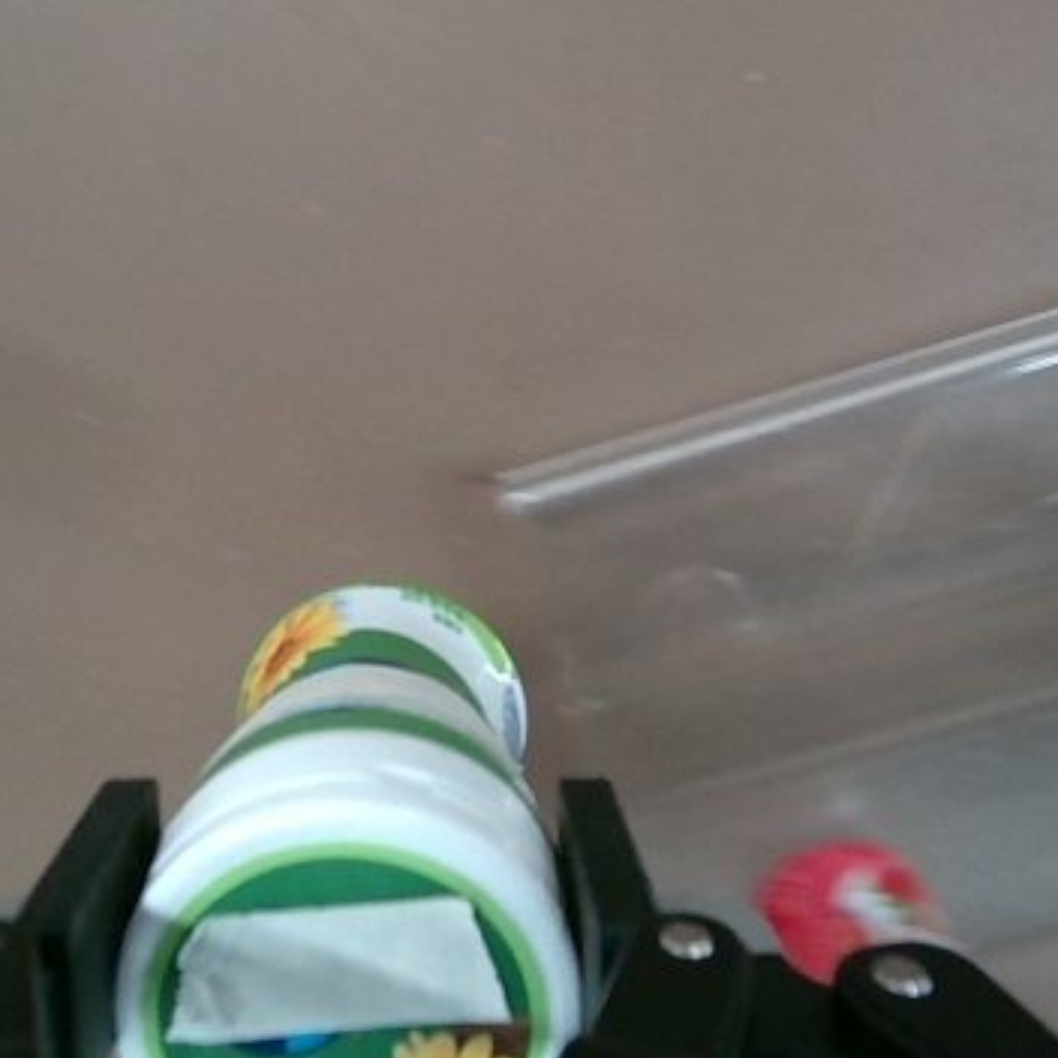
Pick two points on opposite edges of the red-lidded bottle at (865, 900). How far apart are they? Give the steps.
Physical span ≈ 4.6 cm
Opposite edges: (773, 931), (924, 881)
Span in pixels = sqrt((924 - 773)^2 + (931 - 881)^2) = 159 px
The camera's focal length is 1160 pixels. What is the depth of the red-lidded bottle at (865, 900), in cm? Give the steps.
Depth = focal length * physical span / span in pixels = 1160 * 4.6 / 159 = 33.6 cm
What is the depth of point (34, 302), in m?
0.394
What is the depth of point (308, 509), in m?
0.408
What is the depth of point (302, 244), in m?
0.389
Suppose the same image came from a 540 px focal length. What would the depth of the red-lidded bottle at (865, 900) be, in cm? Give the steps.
Depth = focal length * physical span / span in pixels = 540 * 4.6 / 159 = 15.6 cm
